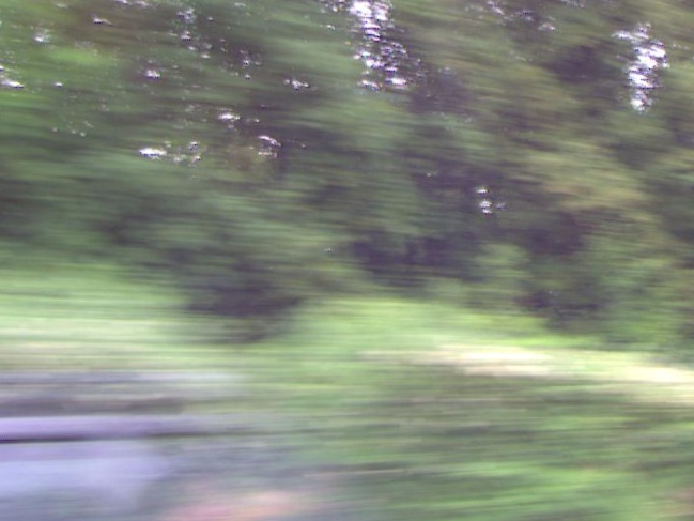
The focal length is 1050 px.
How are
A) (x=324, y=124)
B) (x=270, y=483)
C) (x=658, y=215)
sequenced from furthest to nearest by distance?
(x=658, y=215), (x=324, y=124), (x=270, y=483)

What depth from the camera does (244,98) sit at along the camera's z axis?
13.5 m

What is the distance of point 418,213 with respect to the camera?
15.3m

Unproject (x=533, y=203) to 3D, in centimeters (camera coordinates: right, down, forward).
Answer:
(279, -80, 1564)

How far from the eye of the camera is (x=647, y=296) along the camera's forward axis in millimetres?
14933

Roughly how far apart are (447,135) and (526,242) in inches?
94.3

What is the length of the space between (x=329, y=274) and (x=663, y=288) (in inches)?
221

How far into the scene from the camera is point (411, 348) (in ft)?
17.2

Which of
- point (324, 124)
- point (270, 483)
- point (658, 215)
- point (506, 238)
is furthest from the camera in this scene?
point (658, 215)

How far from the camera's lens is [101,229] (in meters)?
11.4

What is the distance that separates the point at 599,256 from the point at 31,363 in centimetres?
1093

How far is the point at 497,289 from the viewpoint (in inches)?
643

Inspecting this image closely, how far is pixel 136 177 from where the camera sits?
10.8 m

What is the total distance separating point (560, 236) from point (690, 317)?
2.39m

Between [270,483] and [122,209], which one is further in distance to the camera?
[122,209]

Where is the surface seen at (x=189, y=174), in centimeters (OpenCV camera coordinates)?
(-170, -88, 1178)

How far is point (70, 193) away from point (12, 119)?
0.85 metres

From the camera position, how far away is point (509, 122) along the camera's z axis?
54.7ft

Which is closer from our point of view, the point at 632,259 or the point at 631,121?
the point at 632,259

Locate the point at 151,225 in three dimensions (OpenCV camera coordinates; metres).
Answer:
(-2.05, -0.35, 11.37)

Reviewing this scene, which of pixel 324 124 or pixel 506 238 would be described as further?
pixel 506 238

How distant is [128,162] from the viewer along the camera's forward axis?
35.6 feet

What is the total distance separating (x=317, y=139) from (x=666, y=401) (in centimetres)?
777
